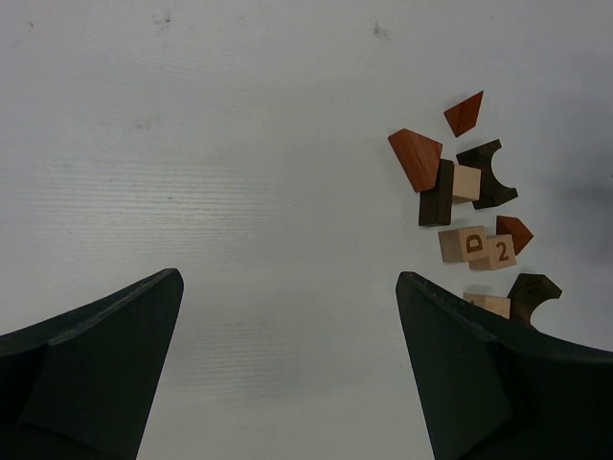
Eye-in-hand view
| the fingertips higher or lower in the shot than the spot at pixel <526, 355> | Higher |
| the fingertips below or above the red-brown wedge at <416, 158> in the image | Below |
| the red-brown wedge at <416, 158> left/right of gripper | Right |
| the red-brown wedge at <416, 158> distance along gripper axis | 7 inches |
